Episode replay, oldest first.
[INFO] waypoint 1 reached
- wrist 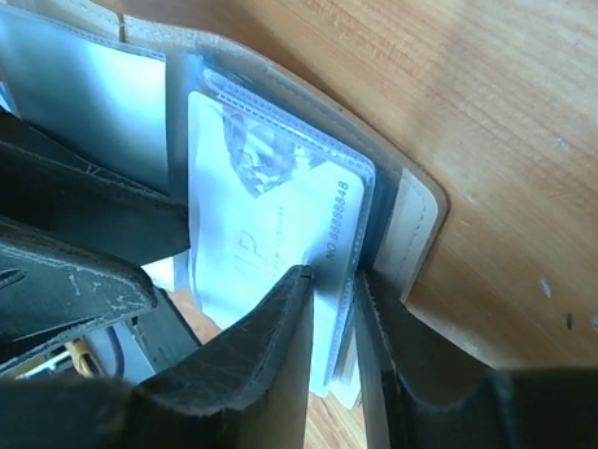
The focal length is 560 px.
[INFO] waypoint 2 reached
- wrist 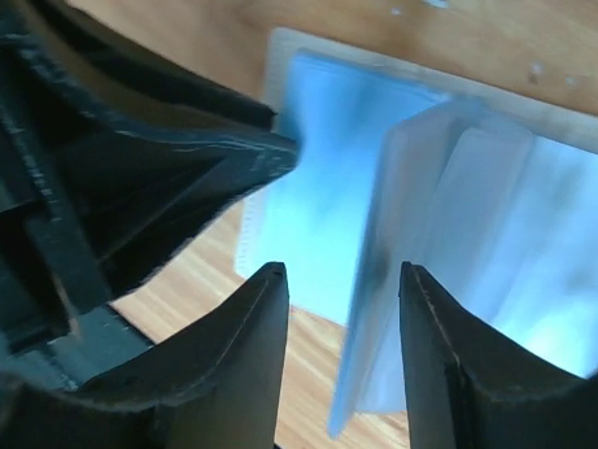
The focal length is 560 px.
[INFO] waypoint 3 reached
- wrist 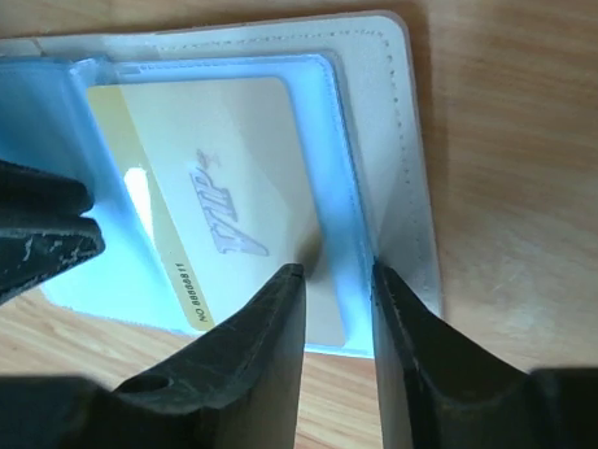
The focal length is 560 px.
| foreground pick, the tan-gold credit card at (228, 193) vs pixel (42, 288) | tan-gold credit card at (228, 193) |
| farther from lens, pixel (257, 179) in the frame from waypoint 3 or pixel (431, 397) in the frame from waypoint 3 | pixel (257, 179) in the frame from waypoint 3 |
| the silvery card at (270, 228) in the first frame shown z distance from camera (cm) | 15.2 |
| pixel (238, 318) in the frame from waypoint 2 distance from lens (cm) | 10.3 |
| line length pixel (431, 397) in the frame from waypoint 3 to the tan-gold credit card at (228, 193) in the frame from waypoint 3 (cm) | 9.6 |
